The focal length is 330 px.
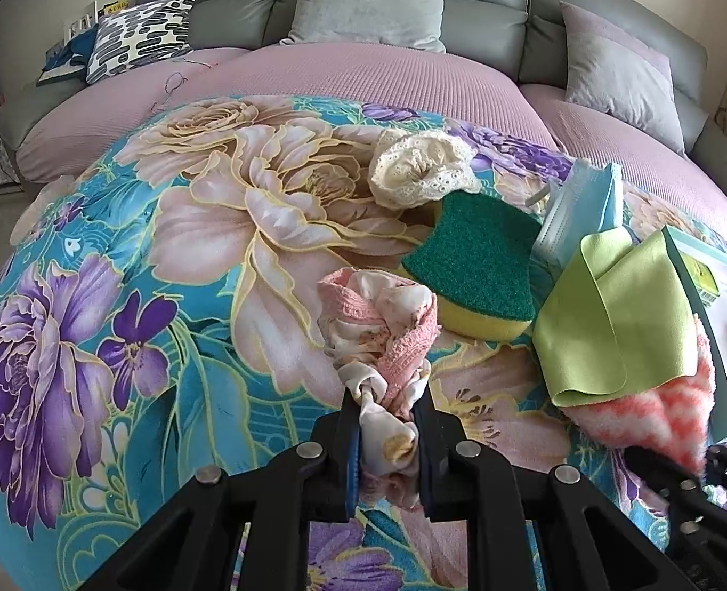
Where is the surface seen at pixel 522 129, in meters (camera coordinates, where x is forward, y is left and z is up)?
(0.401, -0.231, 0.249)

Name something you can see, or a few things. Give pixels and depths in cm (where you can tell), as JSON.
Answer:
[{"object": "pink lace scrunchie", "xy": [378, 332]}, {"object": "floral blanket", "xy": [117, 311], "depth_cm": 17.1}]

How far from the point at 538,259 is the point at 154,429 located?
0.766ft

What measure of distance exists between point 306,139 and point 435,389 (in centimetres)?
25.7

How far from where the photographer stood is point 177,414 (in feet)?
0.460

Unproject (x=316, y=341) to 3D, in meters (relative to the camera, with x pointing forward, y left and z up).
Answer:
(0.175, 0.025, -0.025)

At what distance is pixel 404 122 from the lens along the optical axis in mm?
332

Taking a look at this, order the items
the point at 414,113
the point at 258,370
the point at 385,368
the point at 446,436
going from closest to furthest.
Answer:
the point at 446,436 → the point at 385,368 → the point at 258,370 → the point at 414,113

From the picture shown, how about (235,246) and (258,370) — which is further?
(235,246)

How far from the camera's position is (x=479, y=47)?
67.7 cm

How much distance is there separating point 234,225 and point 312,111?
206 millimetres

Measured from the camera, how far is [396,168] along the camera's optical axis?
0.225 metres

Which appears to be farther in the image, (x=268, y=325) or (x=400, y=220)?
(x=400, y=220)

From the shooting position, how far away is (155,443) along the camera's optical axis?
12.9cm

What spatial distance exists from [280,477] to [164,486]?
106 mm

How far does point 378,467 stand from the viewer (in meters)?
0.085

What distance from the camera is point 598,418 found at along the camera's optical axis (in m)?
0.128

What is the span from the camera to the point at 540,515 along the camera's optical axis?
0.057m
